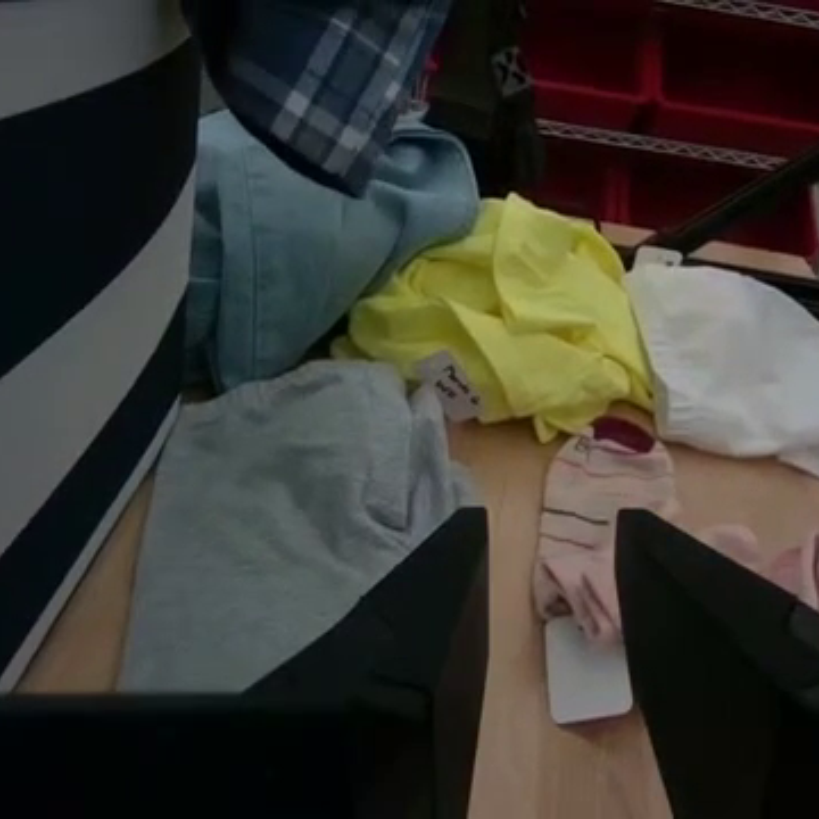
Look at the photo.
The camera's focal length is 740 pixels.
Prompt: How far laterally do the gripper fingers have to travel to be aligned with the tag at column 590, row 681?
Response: For the tag at column 590, row 681: 3.4 centimeters right.

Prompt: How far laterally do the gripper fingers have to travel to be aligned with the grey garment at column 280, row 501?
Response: For the grey garment at column 280, row 501: 12.1 centimeters left.

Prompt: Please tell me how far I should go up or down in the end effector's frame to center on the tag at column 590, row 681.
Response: Looks like 16.7 centimeters down.

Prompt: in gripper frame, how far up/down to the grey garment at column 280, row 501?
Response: You'd move 11.9 centimeters down.

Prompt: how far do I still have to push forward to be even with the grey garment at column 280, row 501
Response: The grey garment at column 280, row 501: 25.3 centimeters.

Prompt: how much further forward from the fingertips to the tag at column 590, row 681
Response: Approximately 17.1 centimeters.

